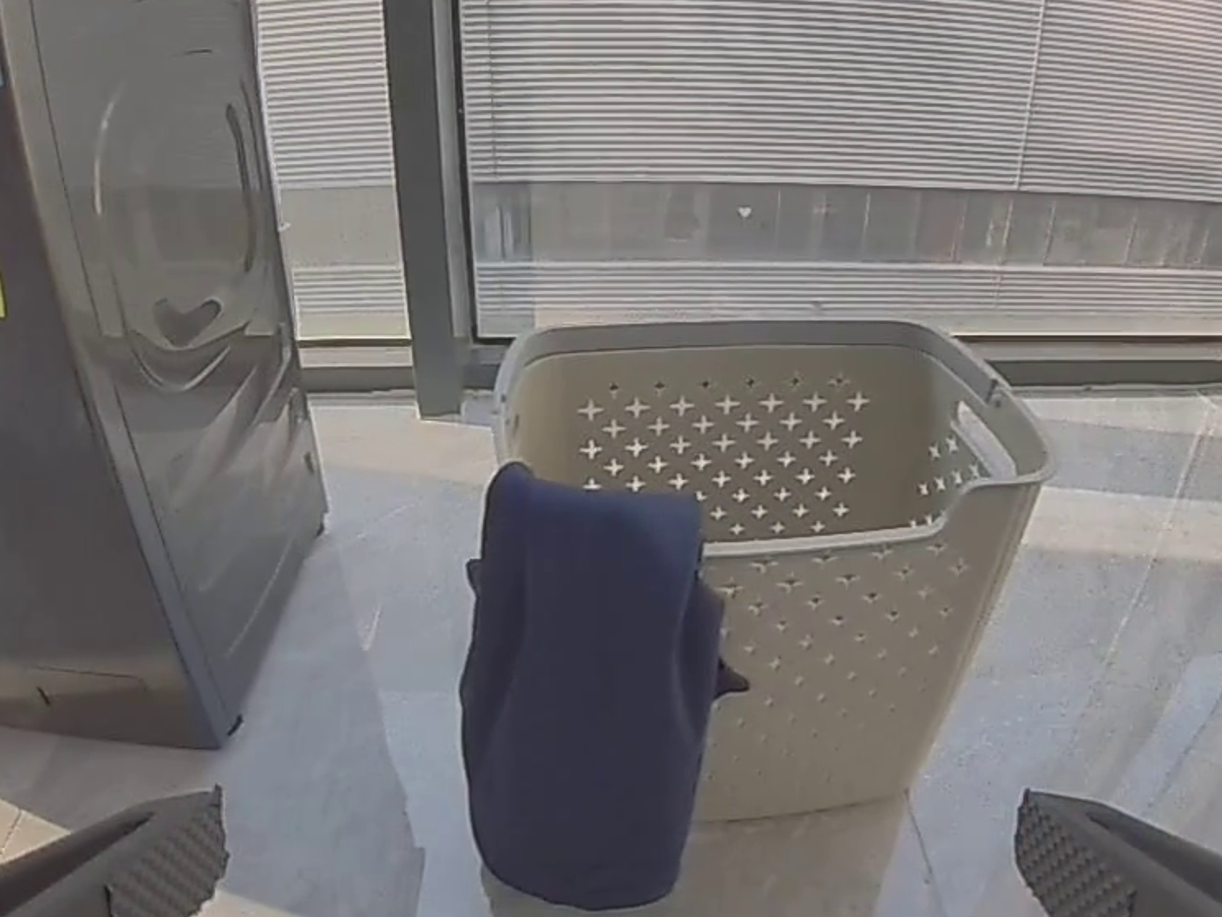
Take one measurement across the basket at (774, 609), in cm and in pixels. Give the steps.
Real span ≈ 41.8 cm
Endpoints: (774, 321), (774, 814)
Span in pixels = 814 − 321 = 493 px
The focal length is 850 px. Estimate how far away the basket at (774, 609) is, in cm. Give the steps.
Depth = focal length × real span ÷ span in pixels = 850 × 41.8 ÷ 493 = 72.1 cm
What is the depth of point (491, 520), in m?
0.508
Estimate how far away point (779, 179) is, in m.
1.287
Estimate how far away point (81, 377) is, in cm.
51.8
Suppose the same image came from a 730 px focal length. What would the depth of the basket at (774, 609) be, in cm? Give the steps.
Depth = focal length × real span ÷ span in pixels = 730 × 41.8 ÷ 493 = 61.9 cm
